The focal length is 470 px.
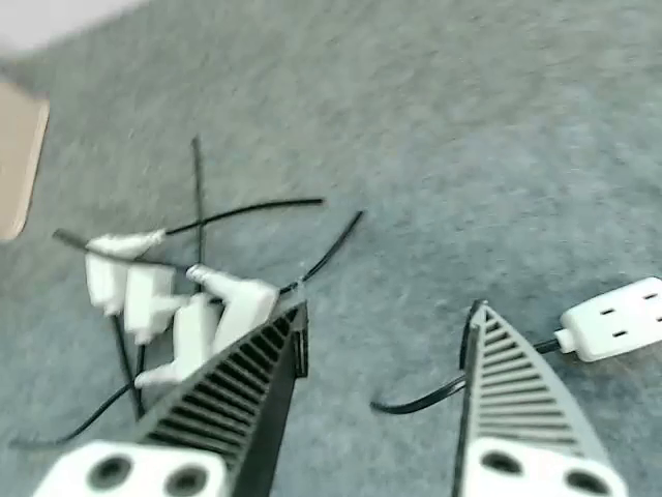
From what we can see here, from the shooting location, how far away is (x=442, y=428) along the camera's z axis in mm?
263

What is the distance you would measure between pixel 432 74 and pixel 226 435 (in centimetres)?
30.6

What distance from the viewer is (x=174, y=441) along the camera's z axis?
83 mm

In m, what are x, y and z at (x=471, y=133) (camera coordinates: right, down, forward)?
(0.093, -0.076, 0.309)

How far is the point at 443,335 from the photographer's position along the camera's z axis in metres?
0.277

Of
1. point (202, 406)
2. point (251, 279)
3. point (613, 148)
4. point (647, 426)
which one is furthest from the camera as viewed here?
point (251, 279)

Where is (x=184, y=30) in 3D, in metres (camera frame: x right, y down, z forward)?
(-0.134, -0.200, 0.430)

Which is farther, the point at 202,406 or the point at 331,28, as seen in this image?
the point at 331,28

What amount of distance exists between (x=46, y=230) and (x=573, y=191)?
426 millimetres

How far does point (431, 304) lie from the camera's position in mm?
285

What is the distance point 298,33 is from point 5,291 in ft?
1.125

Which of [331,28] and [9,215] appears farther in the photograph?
[9,215]

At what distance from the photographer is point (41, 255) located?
41.6 cm

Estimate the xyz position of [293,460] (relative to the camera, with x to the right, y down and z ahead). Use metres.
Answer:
(-0.023, 0.129, 0.286)

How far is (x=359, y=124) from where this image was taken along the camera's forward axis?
1.112 feet

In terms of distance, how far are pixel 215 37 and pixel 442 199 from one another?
10.15 inches

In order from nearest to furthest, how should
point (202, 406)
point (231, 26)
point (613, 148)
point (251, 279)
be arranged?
point (202, 406) < point (613, 148) < point (251, 279) < point (231, 26)

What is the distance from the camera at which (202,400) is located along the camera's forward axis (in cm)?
9.2

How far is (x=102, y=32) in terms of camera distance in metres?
0.471

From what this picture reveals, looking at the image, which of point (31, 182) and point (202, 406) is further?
point (31, 182)

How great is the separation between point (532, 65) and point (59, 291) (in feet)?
1.326

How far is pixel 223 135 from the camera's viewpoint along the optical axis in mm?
380

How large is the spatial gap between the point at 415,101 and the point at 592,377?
205mm
